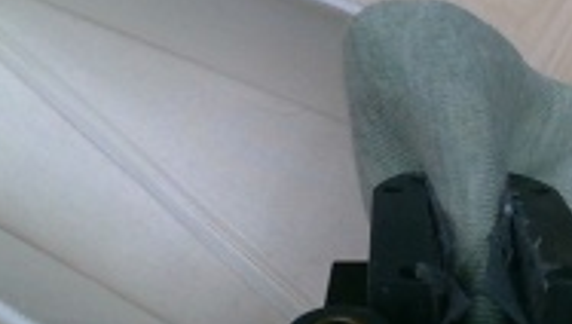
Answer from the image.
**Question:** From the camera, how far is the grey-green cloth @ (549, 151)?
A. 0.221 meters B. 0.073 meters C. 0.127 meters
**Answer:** C

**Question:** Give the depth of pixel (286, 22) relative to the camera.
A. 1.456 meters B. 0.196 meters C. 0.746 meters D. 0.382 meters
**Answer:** B

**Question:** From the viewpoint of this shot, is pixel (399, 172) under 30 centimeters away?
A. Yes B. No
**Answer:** A

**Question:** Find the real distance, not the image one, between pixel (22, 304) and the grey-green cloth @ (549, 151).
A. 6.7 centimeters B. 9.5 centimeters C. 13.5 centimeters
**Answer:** C

